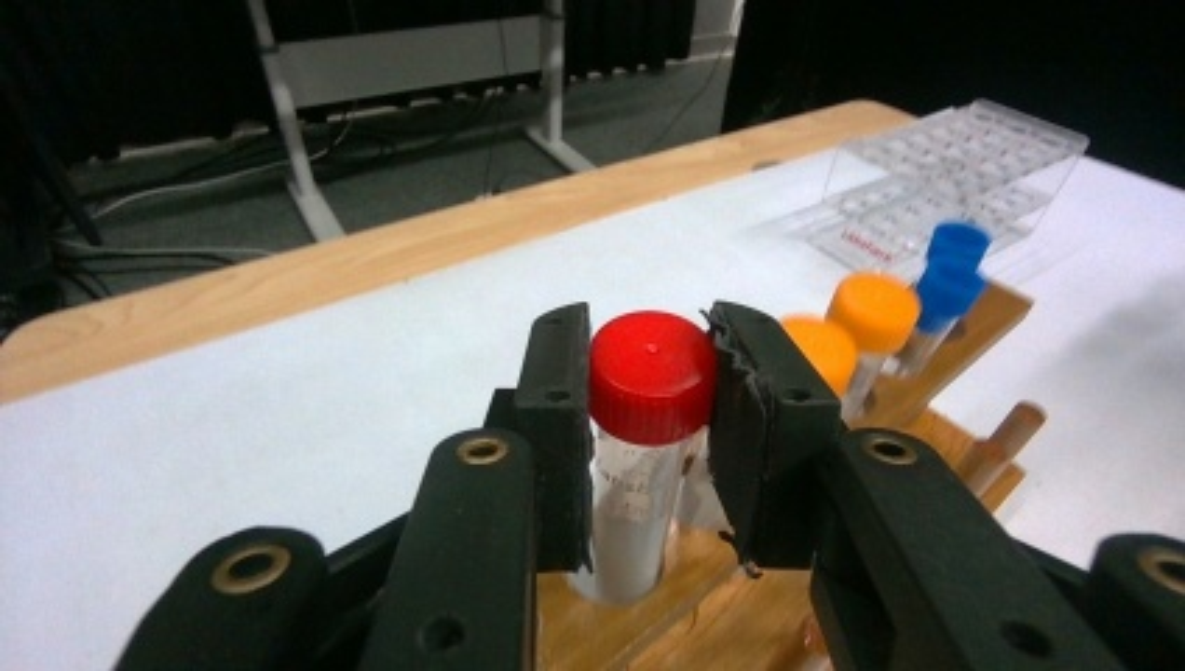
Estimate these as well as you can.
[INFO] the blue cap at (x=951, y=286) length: 2 cm
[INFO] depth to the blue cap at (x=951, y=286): 17 cm
